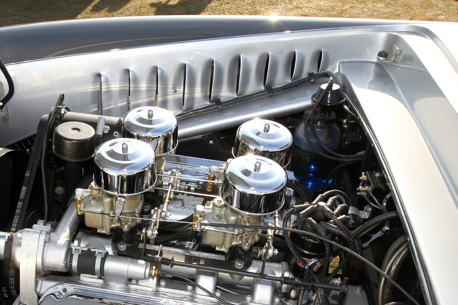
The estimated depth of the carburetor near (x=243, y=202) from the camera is 1.16 m.
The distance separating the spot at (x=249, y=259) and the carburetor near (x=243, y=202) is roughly 0.15 m.
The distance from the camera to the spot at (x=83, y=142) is 1.35 m.
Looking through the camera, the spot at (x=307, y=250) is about 1.25 m away.
